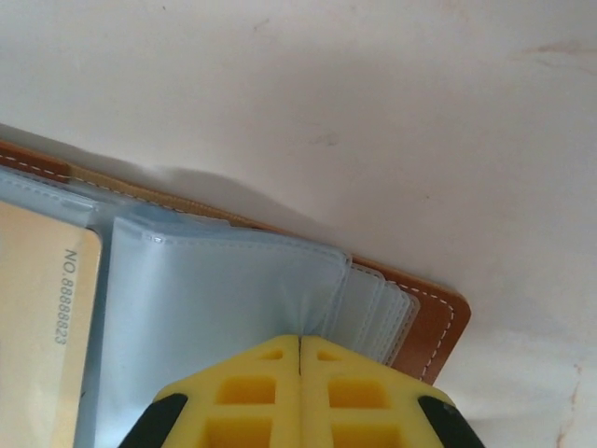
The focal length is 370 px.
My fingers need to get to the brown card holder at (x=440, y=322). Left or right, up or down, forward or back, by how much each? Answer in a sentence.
Go 1.3 in right, 0.4 in up and 0.1 in forward.
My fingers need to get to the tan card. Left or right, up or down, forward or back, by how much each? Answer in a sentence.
Go 2.2 in left, 1.2 in up and 0.1 in back.
